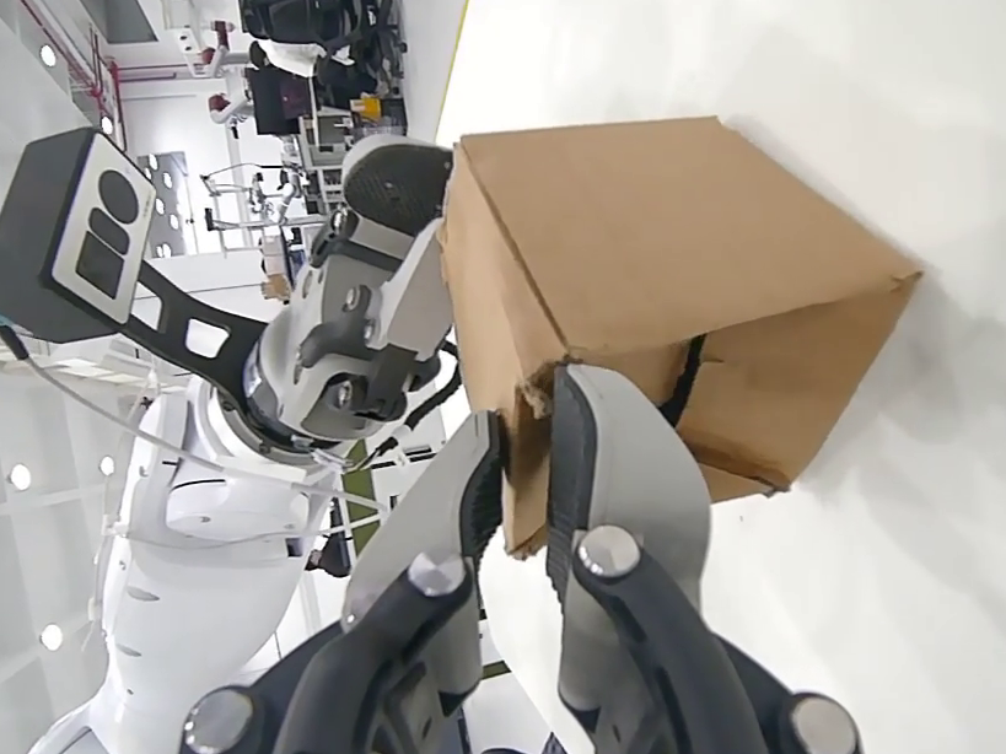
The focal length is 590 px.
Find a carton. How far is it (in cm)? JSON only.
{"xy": [662, 257], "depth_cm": 12.5}
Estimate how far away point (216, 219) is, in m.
5.014
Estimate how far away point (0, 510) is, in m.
4.375
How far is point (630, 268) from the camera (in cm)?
12.3
